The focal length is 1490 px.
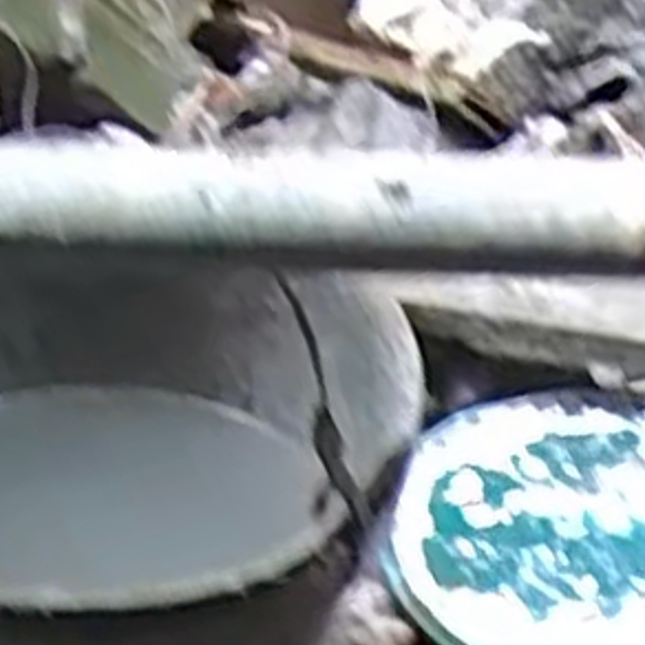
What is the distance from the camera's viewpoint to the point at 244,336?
0.862 metres

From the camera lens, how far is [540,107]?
1.276m

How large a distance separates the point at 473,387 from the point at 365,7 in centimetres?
40.1

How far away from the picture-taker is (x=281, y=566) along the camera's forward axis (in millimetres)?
612

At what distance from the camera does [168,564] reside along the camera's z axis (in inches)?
34.37

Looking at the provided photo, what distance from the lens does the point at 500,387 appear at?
3.555 feet

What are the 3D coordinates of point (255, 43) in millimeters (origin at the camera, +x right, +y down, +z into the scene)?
(-71, -291, 1587)

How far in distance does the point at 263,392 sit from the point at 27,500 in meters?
0.151

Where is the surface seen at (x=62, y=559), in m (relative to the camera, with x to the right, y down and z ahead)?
(-0.151, 0.138, 0.851)

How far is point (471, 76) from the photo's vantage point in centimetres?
122.8

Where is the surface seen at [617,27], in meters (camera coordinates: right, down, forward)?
(0.249, -0.248, 1.304)

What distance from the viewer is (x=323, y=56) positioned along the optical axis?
141.9 cm

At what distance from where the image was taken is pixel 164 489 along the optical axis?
0.881 m

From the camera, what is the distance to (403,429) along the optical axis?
692mm
